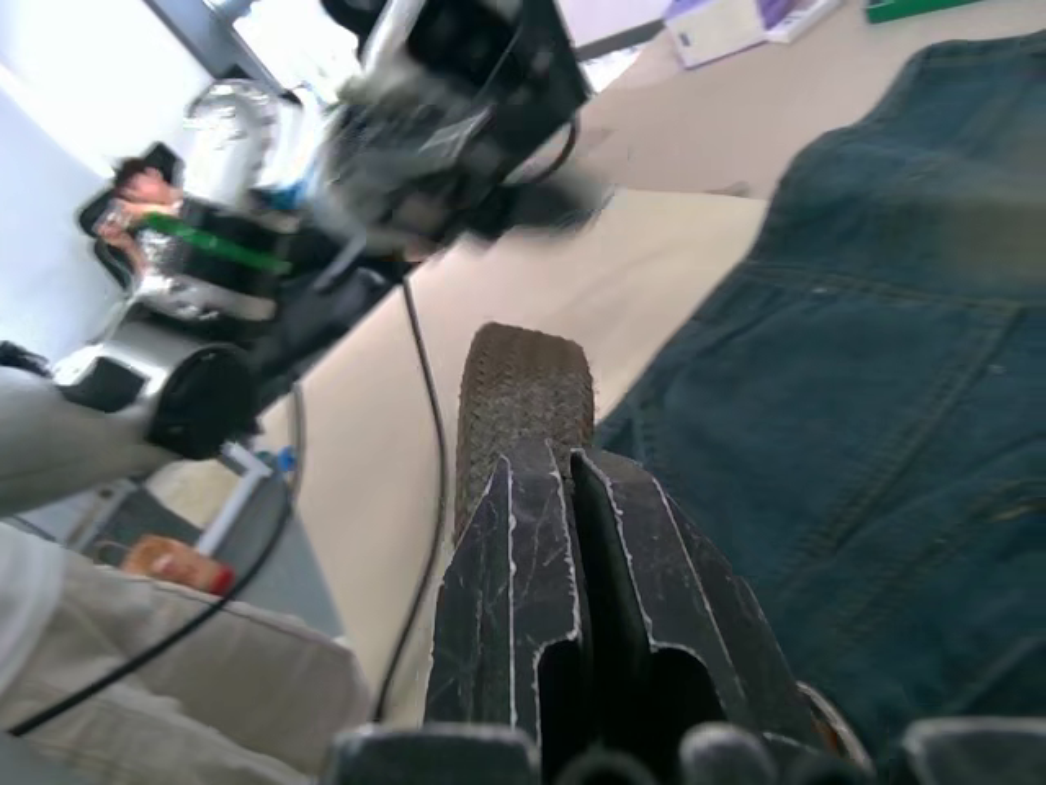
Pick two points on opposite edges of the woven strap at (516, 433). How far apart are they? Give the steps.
True span ≈ 2.6 cm
Opposite edges: (456, 432), (590, 435)
Span in the image = √((590 - 456)² + (435 - 432)²) = 134 px
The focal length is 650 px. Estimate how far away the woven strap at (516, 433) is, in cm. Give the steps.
Distance = focal length × true span / span in the image = 650 × 2.6 / 134 = 12.6 cm
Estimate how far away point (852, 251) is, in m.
0.324
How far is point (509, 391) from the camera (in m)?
0.128
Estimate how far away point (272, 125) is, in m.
0.330
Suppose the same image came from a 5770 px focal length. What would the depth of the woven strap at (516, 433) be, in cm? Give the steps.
Distance = focal length × true span / span in the image = 5770 × 2.6 / 134 = 112.0 cm
